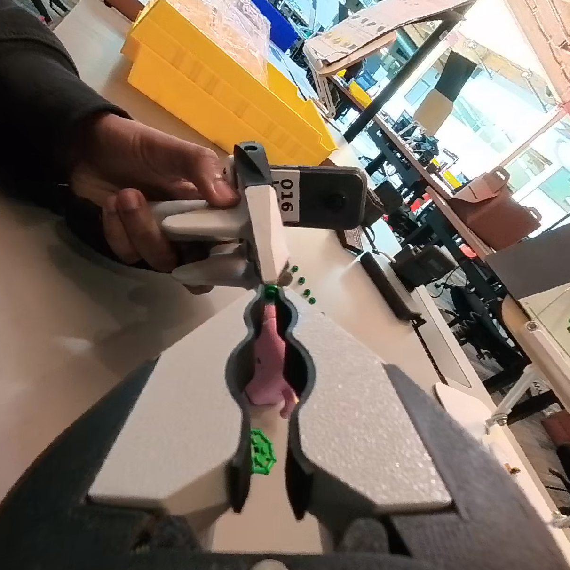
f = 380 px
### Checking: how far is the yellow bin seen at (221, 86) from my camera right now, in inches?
19.8 in

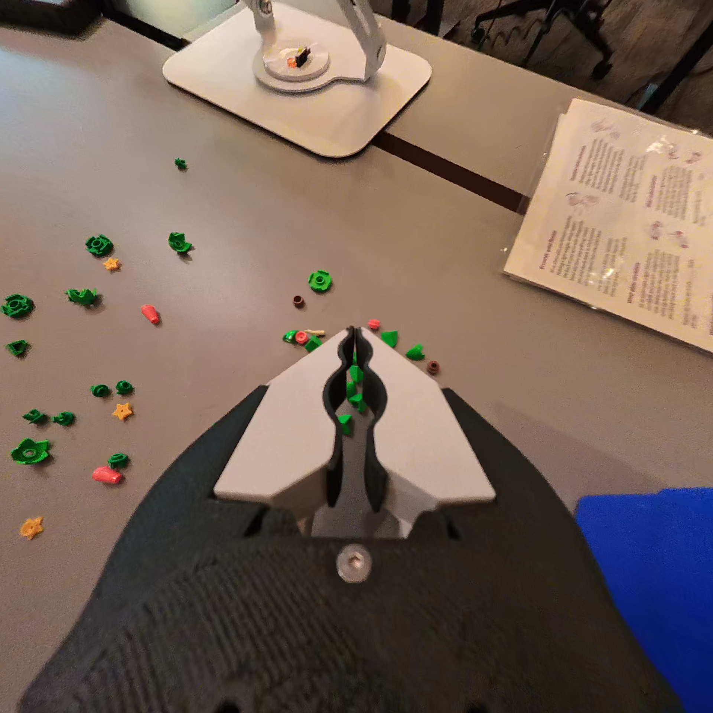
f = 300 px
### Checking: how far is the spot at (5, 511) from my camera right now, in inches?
6.2 in

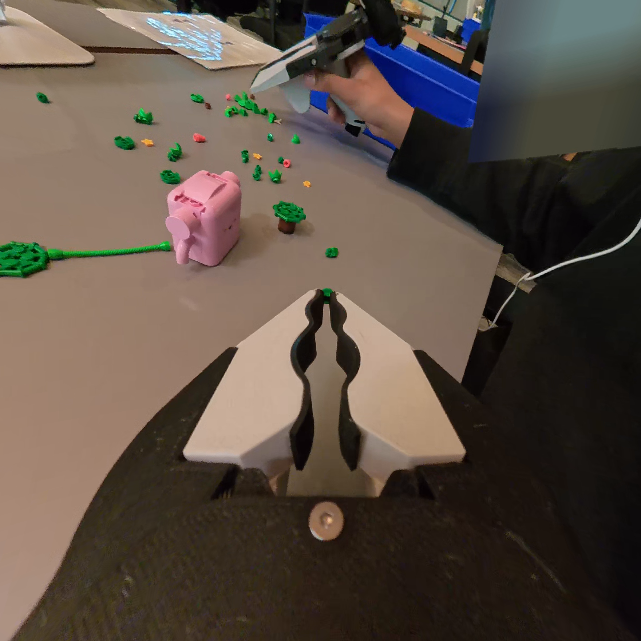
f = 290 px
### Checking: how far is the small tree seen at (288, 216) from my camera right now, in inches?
10.2 in

